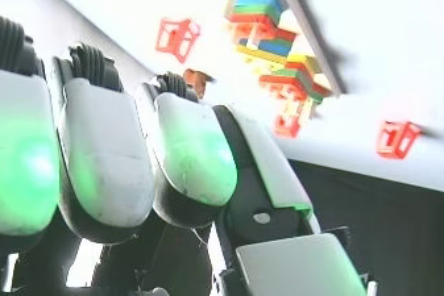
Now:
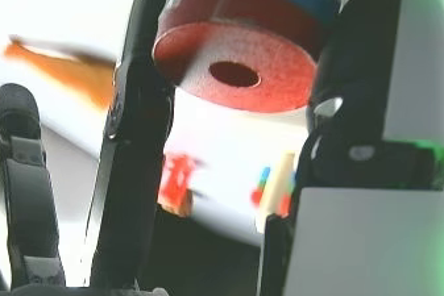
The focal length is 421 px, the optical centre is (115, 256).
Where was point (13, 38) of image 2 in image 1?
out of view
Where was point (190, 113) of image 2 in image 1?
out of view
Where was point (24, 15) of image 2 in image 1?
out of view
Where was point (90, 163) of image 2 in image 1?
[123, 58]
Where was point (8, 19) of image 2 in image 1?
out of view
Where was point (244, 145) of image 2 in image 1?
out of view
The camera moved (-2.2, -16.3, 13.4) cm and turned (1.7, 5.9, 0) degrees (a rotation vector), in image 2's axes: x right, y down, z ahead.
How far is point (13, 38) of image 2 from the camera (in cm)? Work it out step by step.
Same point in image 1: out of view, so can't triangulate
Estimated depth ≈ 22.0 cm
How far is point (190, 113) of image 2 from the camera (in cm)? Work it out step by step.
Same point in image 1: out of view, so can't triangulate
Estimated depth ≈ 22.7 cm
